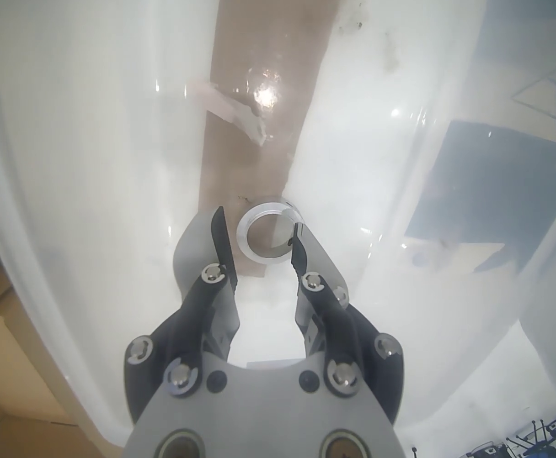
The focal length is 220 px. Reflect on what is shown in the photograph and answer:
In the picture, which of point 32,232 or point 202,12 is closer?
point 202,12

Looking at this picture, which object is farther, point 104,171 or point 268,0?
point 104,171

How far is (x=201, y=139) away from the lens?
0.14 m

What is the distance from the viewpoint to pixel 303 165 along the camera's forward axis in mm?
150

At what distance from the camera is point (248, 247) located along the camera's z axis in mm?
160

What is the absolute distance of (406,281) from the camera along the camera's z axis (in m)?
0.21

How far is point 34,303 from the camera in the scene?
0.17 m

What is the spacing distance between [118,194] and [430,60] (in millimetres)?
219

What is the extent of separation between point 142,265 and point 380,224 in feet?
0.64

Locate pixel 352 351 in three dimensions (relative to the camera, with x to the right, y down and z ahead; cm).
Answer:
(2.3, 3.8, 6.8)

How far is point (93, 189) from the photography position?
0.14 m

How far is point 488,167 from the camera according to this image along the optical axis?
0.17 m

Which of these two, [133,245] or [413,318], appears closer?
[133,245]

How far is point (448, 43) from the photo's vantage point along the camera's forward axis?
0.411 feet

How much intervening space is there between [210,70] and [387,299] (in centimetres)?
23.9

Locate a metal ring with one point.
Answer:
(241, 230)

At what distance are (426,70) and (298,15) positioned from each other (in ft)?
0.28

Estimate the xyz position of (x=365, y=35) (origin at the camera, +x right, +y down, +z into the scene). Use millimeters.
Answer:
(50, -110, 120)
